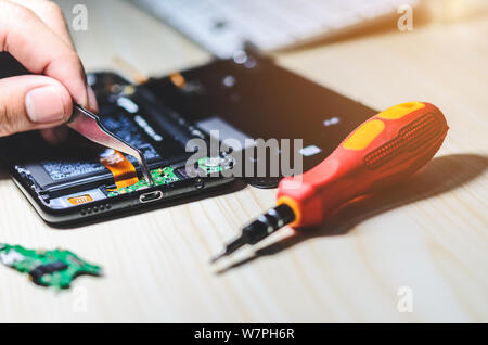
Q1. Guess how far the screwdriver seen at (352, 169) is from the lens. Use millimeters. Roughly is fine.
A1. 360 mm

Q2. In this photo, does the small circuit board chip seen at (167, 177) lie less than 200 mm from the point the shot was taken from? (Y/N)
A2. N

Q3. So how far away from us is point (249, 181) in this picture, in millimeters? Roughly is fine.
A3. 396 mm

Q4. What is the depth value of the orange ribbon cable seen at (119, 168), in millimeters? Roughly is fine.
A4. 384 mm

